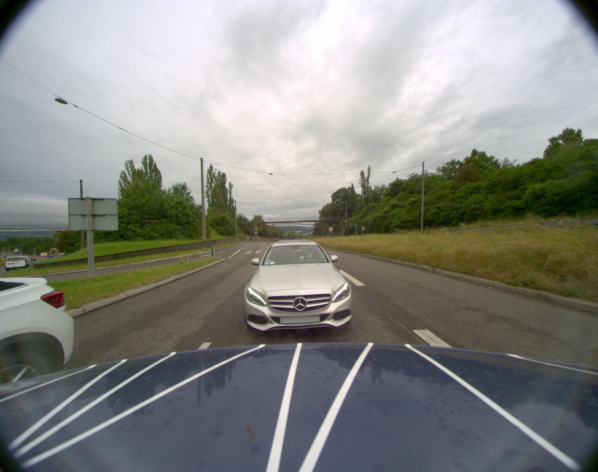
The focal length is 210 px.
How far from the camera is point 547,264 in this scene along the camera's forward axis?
527 cm

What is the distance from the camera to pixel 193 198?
3432 centimetres

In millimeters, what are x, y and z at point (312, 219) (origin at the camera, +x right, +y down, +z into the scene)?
(4553, -6737, 75923)

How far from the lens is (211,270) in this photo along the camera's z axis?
36.4ft

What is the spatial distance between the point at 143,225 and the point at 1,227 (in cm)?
5231

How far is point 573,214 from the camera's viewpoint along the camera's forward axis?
1764cm

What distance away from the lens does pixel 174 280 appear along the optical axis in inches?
320

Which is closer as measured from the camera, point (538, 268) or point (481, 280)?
point (538, 268)

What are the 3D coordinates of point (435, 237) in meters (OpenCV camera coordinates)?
(7.11, -0.05, 11.06)

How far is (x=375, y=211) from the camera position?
184 feet

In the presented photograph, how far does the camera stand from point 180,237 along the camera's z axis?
95.2 ft

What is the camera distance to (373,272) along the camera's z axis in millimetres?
8972

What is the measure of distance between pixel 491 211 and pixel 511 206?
1.63m

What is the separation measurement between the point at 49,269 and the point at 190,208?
52.5ft

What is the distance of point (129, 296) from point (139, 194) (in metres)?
31.5

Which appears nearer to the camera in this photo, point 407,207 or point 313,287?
point 313,287

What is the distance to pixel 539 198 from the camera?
1980 cm

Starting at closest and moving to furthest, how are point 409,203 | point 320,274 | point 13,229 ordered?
point 320,274 → point 409,203 → point 13,229

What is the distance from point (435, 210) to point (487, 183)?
6.51 m

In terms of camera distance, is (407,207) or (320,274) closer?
(320,274)

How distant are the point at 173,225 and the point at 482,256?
3203 cm

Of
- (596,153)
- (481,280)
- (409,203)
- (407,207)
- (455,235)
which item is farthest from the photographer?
(407,207)

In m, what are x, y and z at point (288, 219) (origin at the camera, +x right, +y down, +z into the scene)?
(-4.39, -6.94, 75.60)
